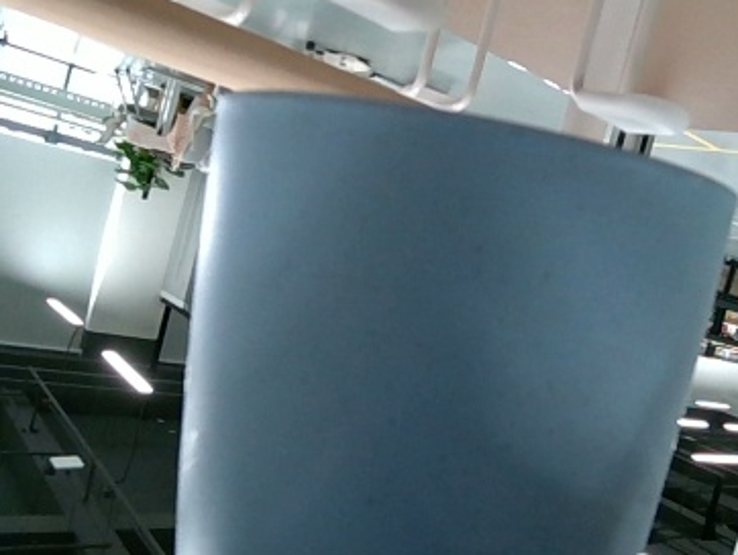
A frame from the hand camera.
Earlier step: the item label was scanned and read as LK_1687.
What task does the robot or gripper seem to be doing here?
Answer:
It seems to be moving in close to, or handling, a large smooth blue-grey object.
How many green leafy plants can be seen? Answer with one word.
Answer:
One
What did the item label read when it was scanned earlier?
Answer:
The item label read LK_1687.
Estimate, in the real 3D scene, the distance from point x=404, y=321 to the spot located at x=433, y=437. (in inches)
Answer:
0.5in
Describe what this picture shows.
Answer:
A smooth blue-grey object fills most of a tilted, upside-down-looking view of a large indoor space with a green plant, ceiling lights and a dark ceiling.
